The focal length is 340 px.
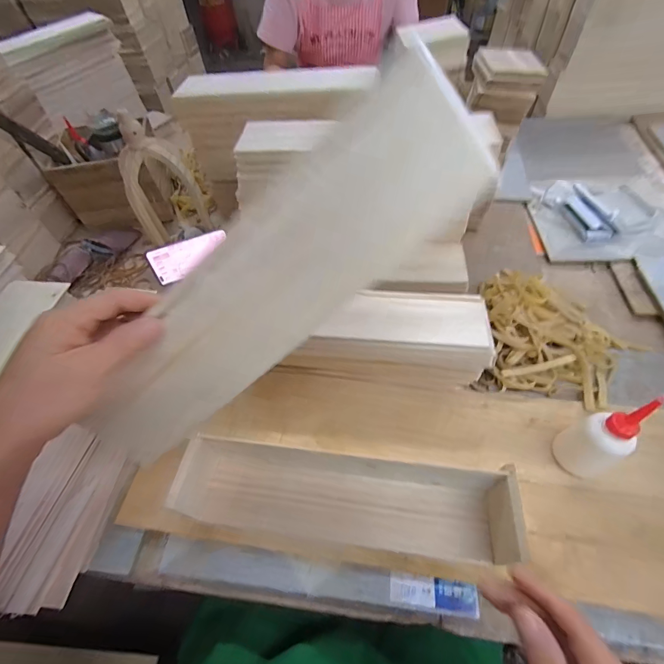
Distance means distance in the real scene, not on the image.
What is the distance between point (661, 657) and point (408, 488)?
31.3cm

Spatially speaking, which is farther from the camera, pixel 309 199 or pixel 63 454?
pixel 63 454

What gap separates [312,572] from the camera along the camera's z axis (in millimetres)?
435

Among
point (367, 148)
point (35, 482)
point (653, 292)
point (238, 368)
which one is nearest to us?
point (367, 148)

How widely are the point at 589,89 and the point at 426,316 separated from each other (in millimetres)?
1062

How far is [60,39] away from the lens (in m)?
0.844

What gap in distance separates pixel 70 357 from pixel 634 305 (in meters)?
0.868

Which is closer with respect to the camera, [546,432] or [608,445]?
[608,445]

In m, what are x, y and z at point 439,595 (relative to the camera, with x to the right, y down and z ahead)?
(0.129, 0.318, 0.413)

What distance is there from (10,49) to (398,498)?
1.156m

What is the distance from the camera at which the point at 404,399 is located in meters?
0.553

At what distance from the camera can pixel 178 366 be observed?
27.5 cm

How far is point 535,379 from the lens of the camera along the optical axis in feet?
1.807

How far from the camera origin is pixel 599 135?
1.024 meters

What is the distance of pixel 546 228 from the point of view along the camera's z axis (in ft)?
2.596

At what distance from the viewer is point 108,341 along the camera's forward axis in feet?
0.776

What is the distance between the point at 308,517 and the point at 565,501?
1.124 ft

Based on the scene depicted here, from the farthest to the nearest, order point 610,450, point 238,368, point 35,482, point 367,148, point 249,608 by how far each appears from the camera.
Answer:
point 249,608 > point 610,450 > point 35,482 > point 238,368 > point 367,148

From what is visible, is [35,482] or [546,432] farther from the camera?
[546,432]

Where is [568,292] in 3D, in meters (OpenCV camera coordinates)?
(0.483, -0.081, 0.700)

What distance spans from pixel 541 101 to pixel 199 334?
1.358m

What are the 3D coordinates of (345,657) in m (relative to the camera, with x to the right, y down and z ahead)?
(0.017, 0.409, 0.431)

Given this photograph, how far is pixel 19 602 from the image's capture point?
1.230 feet
